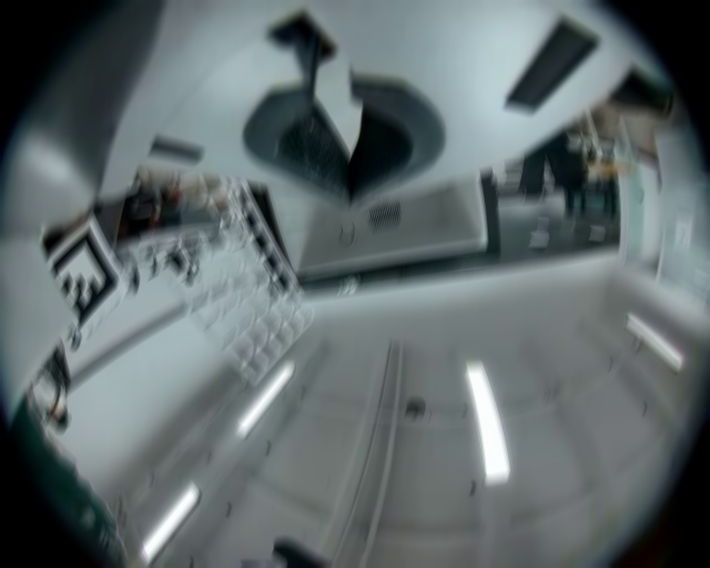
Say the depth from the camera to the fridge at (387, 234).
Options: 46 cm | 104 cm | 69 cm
46 cm
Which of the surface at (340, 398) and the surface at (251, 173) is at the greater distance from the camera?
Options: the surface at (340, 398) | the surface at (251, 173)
the surface at (340, 398)
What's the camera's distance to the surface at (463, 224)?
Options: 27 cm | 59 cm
27 cm
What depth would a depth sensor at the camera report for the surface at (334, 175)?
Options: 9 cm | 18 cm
9 cm
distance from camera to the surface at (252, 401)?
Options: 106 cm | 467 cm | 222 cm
222 cm
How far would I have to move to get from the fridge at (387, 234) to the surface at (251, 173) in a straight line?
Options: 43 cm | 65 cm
43 cm
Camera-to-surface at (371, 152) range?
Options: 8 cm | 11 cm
8 cm
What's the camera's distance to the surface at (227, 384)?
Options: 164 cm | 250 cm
250 cm
